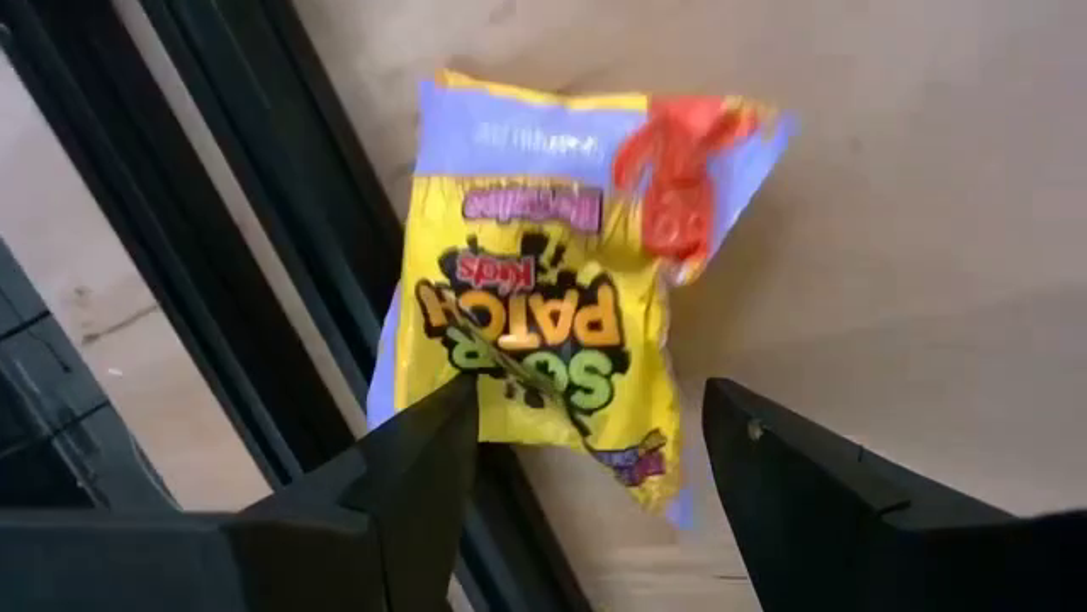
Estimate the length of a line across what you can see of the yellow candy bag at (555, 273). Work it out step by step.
Physical size ≈ 6.5 cm
Endpoints: (504, 441), (610, 95)
Size in pixels = √((610 - 504)² + (441 - 95)²) = 362 px
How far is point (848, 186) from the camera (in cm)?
8.9
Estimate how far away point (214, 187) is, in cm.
14.5
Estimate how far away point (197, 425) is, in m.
0.200
